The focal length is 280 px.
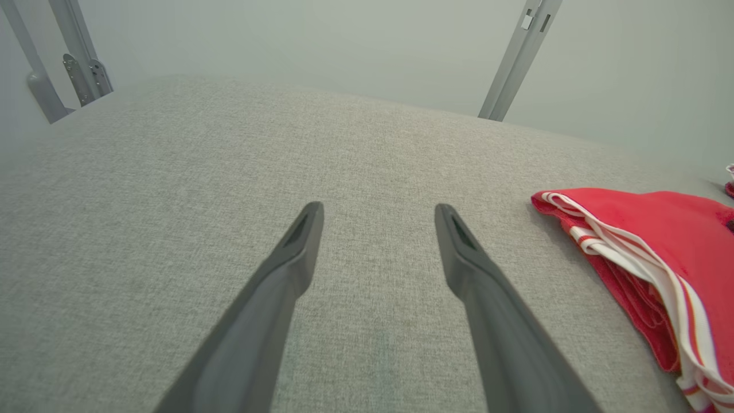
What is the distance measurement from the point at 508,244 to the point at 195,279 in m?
0.215

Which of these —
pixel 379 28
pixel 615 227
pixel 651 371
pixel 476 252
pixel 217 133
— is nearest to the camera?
pixel 476 252

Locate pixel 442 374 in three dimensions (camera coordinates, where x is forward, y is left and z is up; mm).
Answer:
(143, -40, -93)

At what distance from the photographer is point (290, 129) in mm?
289

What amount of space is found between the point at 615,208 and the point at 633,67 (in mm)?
686

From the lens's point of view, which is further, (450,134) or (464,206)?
(450,134)

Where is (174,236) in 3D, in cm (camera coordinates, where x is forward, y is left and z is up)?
(17.6, 12.3, -2.5)

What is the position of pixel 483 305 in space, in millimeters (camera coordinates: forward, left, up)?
(67, -28, -26)

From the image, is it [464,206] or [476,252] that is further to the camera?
[464,206]

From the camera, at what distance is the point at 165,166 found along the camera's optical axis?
0.222 meters

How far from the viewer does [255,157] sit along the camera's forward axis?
0.803ft

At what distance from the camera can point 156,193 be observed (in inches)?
7.83

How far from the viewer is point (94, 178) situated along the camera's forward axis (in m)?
0.204

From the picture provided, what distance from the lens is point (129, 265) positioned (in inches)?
6.20

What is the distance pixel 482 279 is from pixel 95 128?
356 mm

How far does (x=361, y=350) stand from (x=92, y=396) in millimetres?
124

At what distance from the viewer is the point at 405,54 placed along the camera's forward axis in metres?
0.640

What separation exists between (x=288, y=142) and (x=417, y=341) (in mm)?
205

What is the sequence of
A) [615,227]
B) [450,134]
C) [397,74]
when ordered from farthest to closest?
[397,74] → [450,134] → [615,227]

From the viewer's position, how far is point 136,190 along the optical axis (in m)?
0.199

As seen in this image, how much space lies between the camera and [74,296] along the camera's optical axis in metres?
0.140

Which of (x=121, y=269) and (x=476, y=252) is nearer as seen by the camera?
(x=476, y=252)

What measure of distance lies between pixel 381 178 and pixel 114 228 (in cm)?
19.4
